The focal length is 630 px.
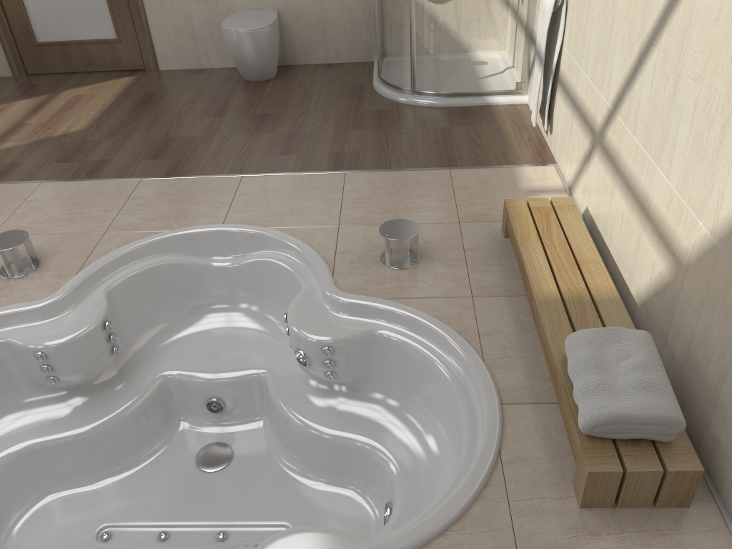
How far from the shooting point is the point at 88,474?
2.40 m

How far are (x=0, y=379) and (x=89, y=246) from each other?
610mm

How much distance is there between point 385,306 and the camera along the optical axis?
85.2 inches

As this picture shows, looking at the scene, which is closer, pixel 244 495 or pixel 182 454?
pixel 244 495

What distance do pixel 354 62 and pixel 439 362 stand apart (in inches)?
118

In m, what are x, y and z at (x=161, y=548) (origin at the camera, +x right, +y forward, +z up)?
(-0.71, 2.19, -0.95)

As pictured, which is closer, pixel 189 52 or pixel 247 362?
pixel 247 362

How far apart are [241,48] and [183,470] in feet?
8.57

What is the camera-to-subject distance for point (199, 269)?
8.79 ft

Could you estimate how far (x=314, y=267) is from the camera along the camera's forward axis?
2387 millimetres

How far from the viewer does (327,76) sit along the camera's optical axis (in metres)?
4.22

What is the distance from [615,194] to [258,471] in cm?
167

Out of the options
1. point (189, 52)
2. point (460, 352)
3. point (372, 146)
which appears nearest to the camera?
point (460, 352)

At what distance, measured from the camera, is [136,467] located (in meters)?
2.47

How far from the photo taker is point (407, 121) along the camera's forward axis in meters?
3.52

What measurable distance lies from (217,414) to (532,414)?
1368 millimetres

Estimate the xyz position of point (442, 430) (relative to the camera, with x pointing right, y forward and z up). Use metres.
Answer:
(0.26, 2.12, -0.52)

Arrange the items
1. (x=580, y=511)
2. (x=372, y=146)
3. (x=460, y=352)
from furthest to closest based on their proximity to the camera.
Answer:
1. (x=372, y=146)
2. (x=460, y=352)
3. (x=580, y=511)

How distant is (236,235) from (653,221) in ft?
5.22

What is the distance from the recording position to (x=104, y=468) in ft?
7.95

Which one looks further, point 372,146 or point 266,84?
point 266,84

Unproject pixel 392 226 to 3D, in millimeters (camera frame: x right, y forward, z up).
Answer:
(98, 2372, 181)

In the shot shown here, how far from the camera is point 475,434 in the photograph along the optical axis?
178 centimetres
